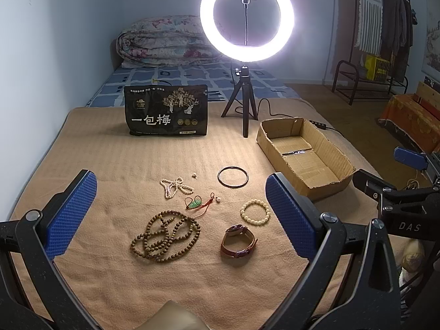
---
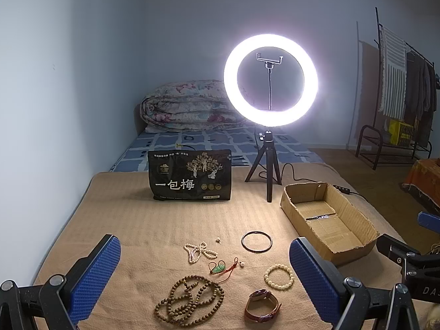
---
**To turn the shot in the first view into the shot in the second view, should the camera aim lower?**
no

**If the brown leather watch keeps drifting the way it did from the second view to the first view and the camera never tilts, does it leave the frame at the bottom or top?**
top

